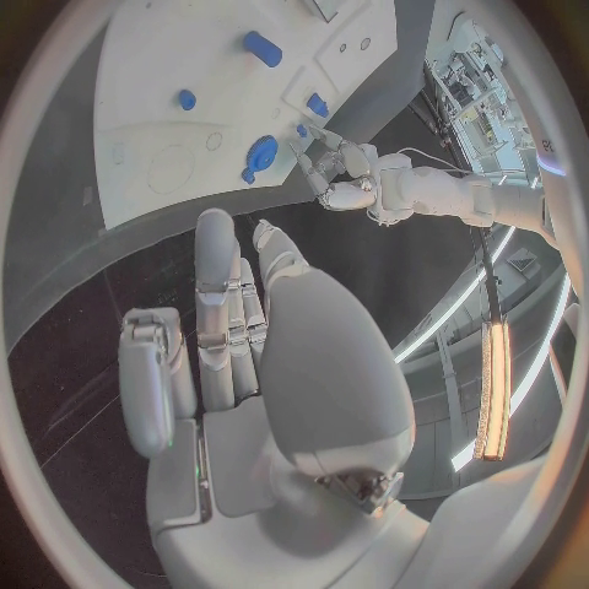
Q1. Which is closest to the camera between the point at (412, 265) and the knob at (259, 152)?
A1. the knob at (259, 152)

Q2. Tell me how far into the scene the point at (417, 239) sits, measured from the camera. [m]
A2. 0.759 m

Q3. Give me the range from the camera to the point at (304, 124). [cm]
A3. 25.2 cm

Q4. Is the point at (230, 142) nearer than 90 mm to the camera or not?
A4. no

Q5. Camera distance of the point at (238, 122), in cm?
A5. 16.9 cm

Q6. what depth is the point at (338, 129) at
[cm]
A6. 32.9 cm

